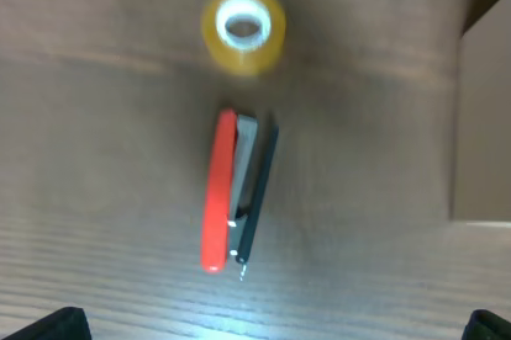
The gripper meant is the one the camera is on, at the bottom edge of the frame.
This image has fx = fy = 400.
tool tip to the stapler @ (x=228, y=221) along axis: 14 centimetres
sideways alignment to the stapler @ (x=228, y=221): 3 centimetres left
